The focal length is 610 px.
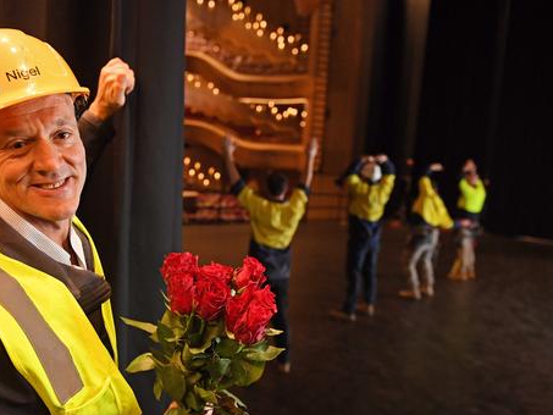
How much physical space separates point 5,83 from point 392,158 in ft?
46.3

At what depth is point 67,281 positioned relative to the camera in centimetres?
136

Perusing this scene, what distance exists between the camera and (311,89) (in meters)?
18.3

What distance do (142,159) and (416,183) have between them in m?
15.1

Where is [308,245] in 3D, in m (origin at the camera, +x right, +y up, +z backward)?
(0.59, -0.72, -11.48)

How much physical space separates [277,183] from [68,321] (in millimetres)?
3823

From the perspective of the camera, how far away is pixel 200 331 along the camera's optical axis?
1283mm

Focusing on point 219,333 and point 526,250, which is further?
point 526,250

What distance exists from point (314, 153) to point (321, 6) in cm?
1437

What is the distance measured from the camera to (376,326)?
6.70 metres

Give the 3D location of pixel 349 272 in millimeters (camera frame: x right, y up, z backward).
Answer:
(803, -719, -6784)

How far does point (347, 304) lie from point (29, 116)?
232 inches

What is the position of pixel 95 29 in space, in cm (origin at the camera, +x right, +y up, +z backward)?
(-74, 73, -244)

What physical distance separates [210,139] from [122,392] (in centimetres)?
1677

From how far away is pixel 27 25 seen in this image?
7.69 feet

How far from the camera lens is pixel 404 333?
6535 mm

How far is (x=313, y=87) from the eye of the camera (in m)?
18.3

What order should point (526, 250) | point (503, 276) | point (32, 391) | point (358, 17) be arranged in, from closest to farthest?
point (32, 391) < point (503, 276) < point (526, 250) < point (358, 17)

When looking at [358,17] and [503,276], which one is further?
[358,17]

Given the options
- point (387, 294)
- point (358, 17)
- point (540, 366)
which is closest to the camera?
point (540, 366)

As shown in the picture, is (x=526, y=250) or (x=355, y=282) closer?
(x=355, y=282)

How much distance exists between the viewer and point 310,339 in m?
6.12

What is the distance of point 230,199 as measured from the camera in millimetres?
14512
